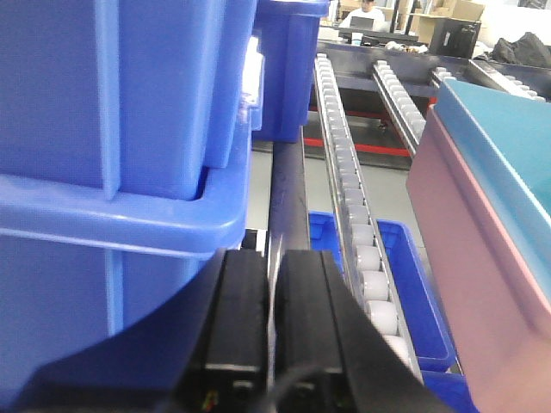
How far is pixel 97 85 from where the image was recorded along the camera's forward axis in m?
0.161

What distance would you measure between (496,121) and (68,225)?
42.0 centimetres

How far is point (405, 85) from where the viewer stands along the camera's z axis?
1.190 meters

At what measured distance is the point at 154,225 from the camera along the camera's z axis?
0.170 metres

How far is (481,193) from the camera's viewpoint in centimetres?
30.2

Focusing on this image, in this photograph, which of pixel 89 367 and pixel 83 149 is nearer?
pixel 89 367

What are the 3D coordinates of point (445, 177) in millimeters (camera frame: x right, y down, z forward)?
(164, -9, 390)

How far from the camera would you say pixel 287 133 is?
57.9cm

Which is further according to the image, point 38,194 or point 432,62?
point 432,62

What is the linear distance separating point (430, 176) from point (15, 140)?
37.6 cm

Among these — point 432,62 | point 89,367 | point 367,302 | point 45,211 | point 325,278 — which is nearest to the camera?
point 89,367

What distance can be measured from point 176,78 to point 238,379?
126 millimetres

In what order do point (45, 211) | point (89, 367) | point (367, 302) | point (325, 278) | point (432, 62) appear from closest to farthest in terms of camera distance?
point (89, 367)
point (325, 278)
point (45, 211)
point (367, 302)
point (432, 62)

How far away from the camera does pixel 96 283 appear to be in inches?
8.04

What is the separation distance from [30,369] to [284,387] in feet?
0.788

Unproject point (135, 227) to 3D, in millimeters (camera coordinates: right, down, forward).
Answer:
(-52, 16, 170)

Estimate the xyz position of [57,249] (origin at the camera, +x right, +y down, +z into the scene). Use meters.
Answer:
(-0.094, 0.028, 0.193)

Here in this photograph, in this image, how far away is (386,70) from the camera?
1.100m

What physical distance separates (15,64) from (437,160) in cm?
36.1

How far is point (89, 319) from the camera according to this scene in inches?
8.71

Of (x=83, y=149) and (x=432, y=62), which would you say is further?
(x=432, y=62)

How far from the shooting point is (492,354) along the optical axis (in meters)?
0.276
